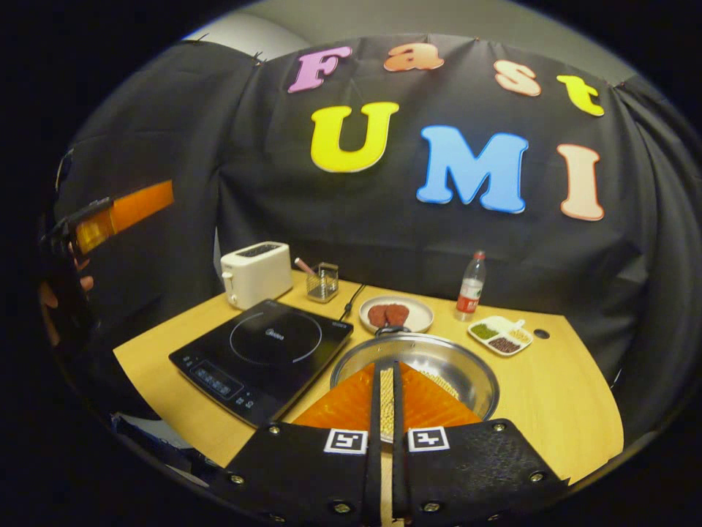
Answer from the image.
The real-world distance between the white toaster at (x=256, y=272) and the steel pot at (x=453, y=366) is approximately fifty-six centimetres.
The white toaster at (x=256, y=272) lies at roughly sixty-two centimetres from the camera.
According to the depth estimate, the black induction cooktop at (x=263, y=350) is forty-one centimetres from the camera.
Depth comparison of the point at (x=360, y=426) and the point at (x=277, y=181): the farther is the point at (x=277, y=181).
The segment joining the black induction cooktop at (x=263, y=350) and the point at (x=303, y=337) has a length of nine centimetres.
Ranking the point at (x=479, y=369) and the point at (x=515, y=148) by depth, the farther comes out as the point at (x=515, y=148).
